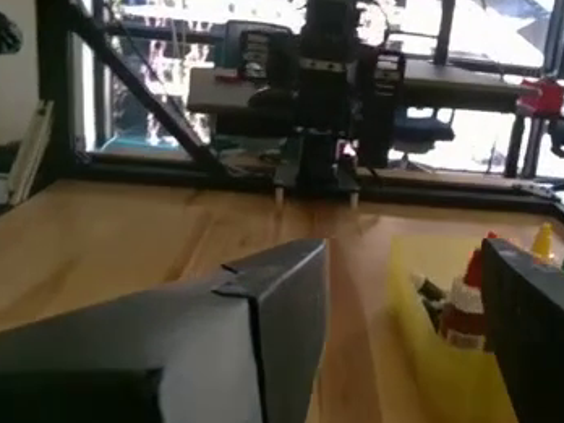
Is 11 centimetres more than the distance from the fingertips to the small bottle at 461,323?

No.

With 22 centimetres more along my pointing direction, would I still be short of the yellow tray at 461,388?

No.

The red cap at 469,279: nearer than 15 centimetres to the end effector's fingertips?

No.

lateral delta fingertips to the yellow tray at 461,388
(Unit: cm) No need to be exact. Number only. Use signs: + is right.

5

